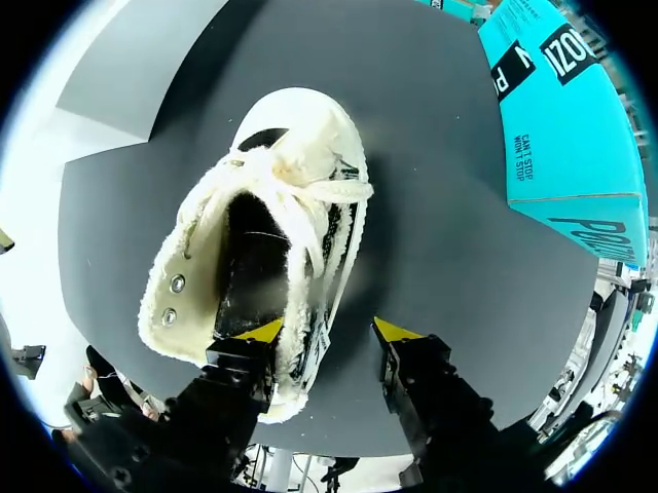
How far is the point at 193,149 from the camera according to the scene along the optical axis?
15.9cm

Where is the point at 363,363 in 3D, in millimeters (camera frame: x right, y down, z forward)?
(30, 109, 176)

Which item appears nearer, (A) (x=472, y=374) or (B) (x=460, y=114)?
(B) (x=460, y=114)

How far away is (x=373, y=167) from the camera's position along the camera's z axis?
161mm

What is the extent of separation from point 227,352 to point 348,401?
17.6cm

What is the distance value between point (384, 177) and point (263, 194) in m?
0.11

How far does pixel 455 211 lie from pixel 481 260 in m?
0.06

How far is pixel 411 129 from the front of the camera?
0.516 feet

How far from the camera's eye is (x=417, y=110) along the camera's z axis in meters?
0.15

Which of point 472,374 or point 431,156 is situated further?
point 472,374

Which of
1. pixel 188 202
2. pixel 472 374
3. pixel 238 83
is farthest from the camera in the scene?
pixel 472 374

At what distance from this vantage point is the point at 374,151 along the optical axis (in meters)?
0.16

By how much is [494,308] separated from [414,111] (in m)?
0.21

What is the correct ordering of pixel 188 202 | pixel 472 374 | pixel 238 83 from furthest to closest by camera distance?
pixel 472 374, pixel 238 83, pixel 188 202

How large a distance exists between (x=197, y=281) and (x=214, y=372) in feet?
0.16

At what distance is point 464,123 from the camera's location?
0.15 meters

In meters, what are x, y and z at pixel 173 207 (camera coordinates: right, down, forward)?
(-0.149, -0.035, 0.164)

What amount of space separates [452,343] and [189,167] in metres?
0.30

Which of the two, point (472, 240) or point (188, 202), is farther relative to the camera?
point (472, 240)

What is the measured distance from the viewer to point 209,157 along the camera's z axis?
16.0 cm

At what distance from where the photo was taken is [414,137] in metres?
0.16

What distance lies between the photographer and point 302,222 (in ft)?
0.26

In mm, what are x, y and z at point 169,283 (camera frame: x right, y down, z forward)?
(-73, 18, 77)
